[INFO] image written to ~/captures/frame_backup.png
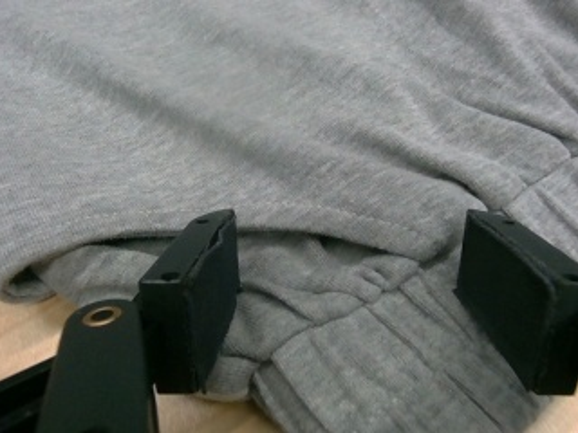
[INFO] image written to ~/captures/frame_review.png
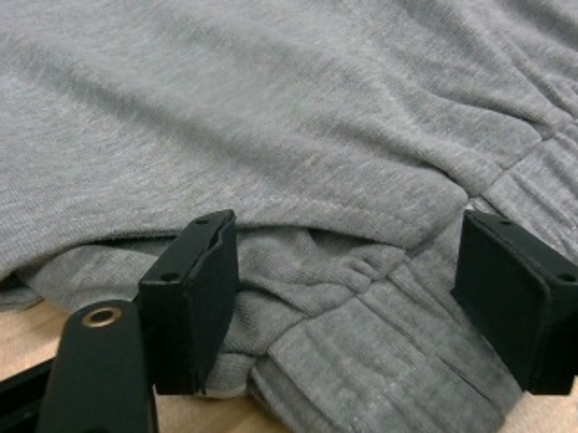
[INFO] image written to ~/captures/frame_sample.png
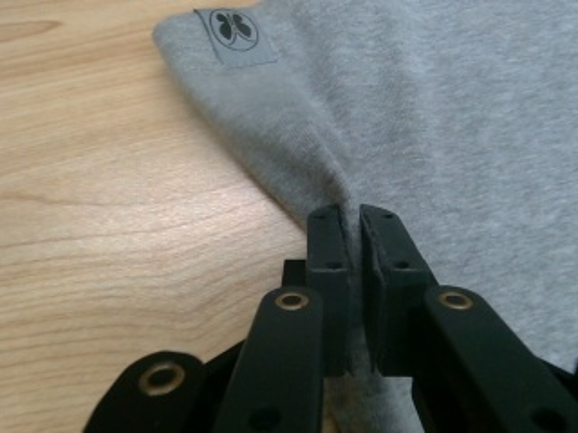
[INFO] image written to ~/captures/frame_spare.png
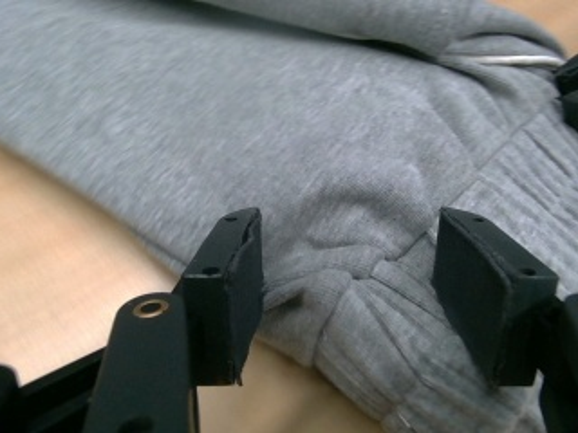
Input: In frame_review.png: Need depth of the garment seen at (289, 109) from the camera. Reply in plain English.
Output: Close to 127 millimetres.
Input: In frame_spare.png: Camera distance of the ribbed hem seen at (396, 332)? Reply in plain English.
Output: Roughly 80 millimetres from the viewpoint.
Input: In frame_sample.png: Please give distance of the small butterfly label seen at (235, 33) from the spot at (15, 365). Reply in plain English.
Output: ~110 millimetres
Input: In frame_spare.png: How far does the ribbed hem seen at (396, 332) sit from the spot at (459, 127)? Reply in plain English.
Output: I get 68 millimetres.
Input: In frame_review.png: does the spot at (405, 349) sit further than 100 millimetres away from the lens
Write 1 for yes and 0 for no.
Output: 0
